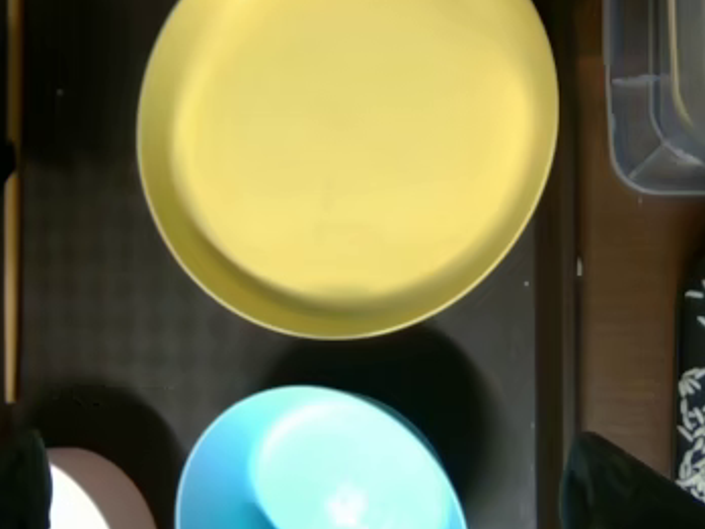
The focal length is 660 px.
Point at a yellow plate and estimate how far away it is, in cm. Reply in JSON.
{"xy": [347, 112], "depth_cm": 29.3}
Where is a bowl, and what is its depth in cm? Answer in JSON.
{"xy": [319, 507], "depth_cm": 29.6}
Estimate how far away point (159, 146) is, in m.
0.313
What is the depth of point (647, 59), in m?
0.253
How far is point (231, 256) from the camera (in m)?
0.310
